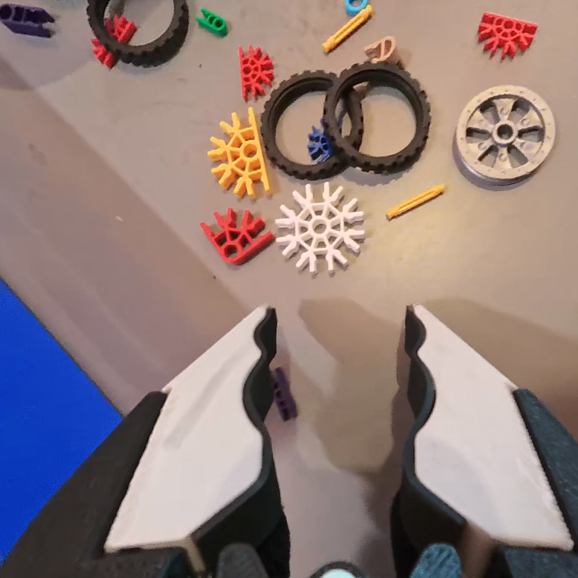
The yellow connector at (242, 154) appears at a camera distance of 18.2 cm.
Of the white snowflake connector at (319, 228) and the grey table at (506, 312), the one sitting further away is the white snowflake connector.
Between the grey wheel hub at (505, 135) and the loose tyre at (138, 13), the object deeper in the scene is the loose tyre.
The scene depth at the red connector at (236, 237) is 18.1 cm.
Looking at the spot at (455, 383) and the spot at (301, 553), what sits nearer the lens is the spot at (455, 383).
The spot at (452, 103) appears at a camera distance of 16.8 cm.
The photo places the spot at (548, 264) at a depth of 14.6 cm.
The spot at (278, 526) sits 15.1 cm from the camera.
